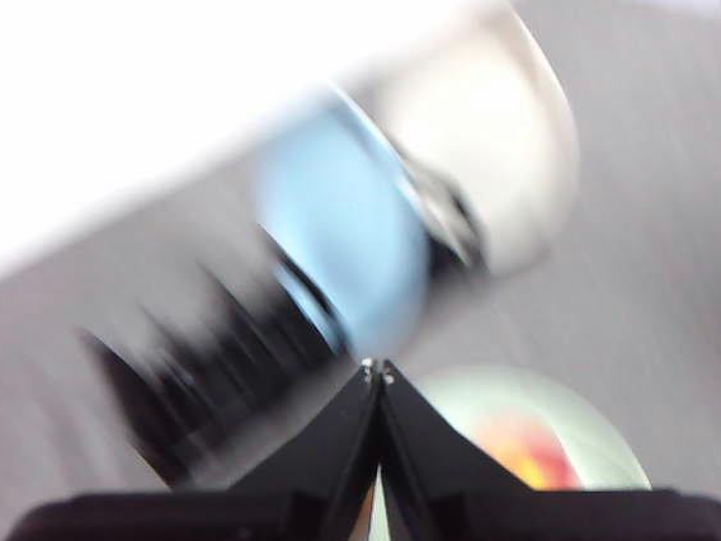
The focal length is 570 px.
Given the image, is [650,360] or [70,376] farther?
[70,376]

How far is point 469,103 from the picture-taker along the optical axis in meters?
0.57

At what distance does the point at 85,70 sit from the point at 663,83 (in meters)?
0.71

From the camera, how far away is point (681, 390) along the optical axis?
443 millimetres

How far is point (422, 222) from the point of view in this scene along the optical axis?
1.355 feet

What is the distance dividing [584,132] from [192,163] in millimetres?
518

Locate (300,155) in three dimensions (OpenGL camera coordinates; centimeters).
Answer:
(-5.5, 10.6, -53.0)

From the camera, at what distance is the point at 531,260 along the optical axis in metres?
0.57

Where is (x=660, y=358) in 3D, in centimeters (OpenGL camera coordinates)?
(24.4, -7.2, -46.5)

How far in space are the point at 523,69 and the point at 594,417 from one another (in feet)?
1.01

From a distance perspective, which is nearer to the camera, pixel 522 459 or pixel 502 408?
pixel 522 459

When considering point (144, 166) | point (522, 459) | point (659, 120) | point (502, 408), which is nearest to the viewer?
point (522, 459)

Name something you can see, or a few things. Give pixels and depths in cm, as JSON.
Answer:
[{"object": "apple", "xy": [533, 455], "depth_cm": 42.2}, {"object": "green plate", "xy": [597, 434], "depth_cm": 43.0}]

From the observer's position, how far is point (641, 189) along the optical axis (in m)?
0.61

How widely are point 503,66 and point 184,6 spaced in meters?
0.41

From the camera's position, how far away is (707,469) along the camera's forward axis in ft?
1.31

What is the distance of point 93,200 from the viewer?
752 mm

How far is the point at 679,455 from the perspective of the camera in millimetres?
409
